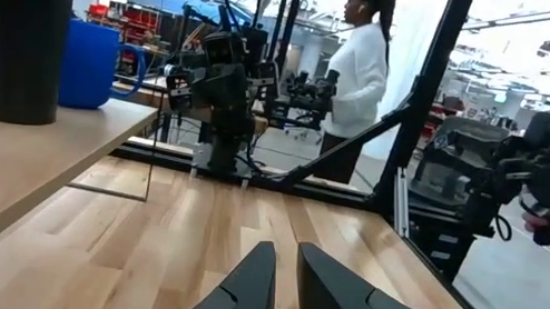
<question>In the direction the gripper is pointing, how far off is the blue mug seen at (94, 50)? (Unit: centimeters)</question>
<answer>32.7 cm.</answer>
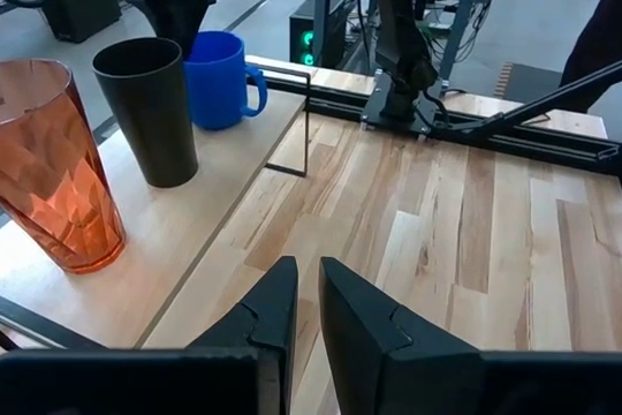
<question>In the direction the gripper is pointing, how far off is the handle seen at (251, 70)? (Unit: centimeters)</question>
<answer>35.5 cm.</answer>
